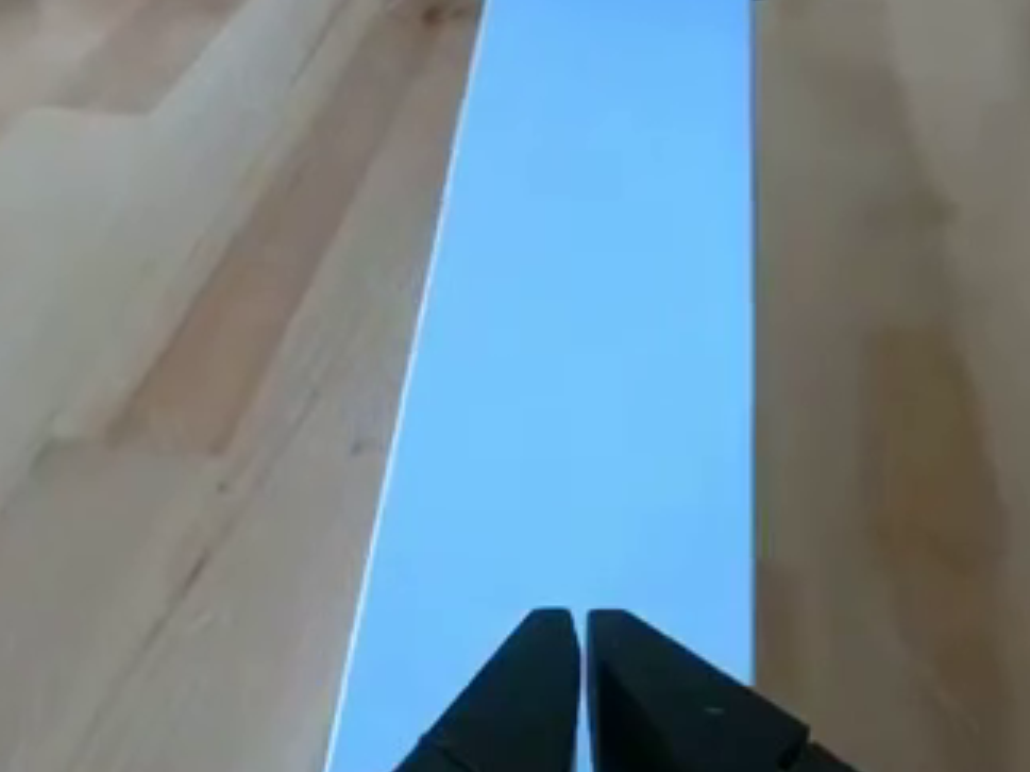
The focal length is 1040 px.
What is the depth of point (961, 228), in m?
0.312
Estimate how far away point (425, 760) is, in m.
0.070
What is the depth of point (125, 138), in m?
0.353
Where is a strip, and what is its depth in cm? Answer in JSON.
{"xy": [572, 451], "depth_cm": 13.5}
